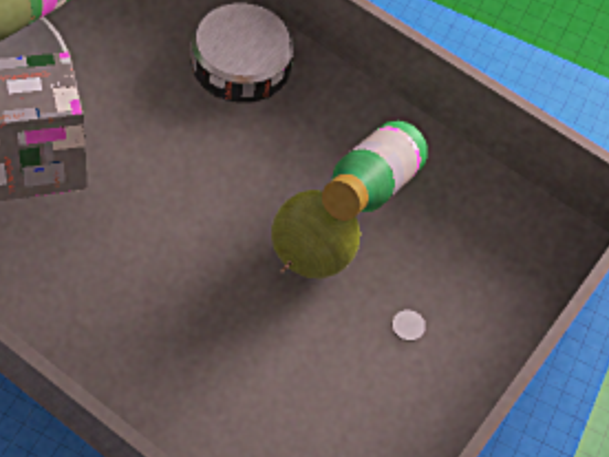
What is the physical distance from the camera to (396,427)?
76.9 cm

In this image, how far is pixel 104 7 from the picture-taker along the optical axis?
0.941 metres

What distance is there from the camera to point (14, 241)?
0.816 meters

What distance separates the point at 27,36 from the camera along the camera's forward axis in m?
0.882

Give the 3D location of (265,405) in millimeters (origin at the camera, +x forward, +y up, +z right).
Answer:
(769, -126, -27)

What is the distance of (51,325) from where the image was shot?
78.4 cm

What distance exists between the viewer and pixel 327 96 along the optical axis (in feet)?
3.004

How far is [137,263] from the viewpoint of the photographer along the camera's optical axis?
2.679ft

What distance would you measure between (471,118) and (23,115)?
0.362 m

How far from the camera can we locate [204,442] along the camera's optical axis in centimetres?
75.0

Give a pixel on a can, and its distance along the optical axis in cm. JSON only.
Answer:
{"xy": [241, 51], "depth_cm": 88.6}

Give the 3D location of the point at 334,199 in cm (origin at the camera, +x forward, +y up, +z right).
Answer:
(75.9, 2.0, 2.1)
